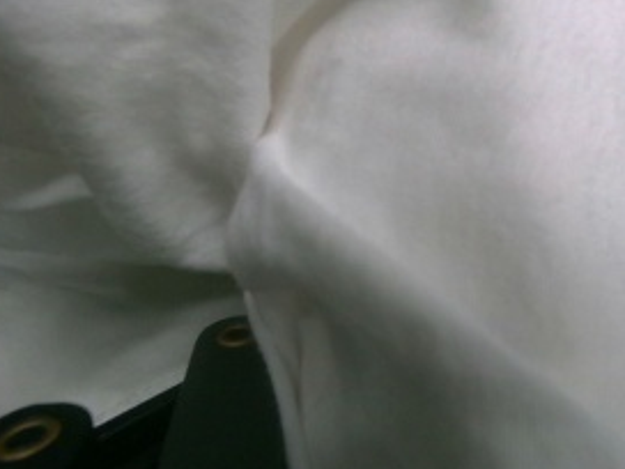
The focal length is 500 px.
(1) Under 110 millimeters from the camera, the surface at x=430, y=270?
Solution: yes
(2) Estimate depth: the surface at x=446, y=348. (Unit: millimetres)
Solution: 62
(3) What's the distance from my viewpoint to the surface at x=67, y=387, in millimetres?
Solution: 127
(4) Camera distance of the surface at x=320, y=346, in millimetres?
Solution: 75
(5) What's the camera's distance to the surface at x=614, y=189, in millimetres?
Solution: 63
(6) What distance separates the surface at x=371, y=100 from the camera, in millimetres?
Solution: 77
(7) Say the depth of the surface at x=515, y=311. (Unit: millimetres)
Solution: 63
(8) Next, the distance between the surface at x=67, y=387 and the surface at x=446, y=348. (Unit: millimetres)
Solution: 101
